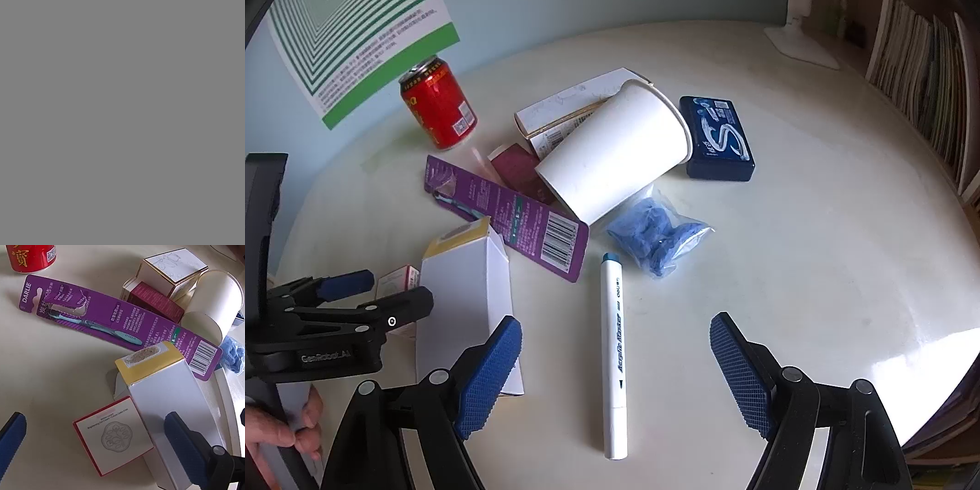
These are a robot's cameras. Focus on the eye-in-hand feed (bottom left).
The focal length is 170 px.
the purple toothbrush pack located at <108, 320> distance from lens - 6.6 inches
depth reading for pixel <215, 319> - 6.0 inches
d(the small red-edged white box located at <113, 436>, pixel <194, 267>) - 8.8 inches
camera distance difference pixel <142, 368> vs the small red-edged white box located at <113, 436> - 1.3 inches
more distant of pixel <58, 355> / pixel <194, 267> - pixel <194, 267>
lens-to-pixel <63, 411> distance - 5.5 inches
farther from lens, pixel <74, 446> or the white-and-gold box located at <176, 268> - the white-and-gold box located at <176, 268>
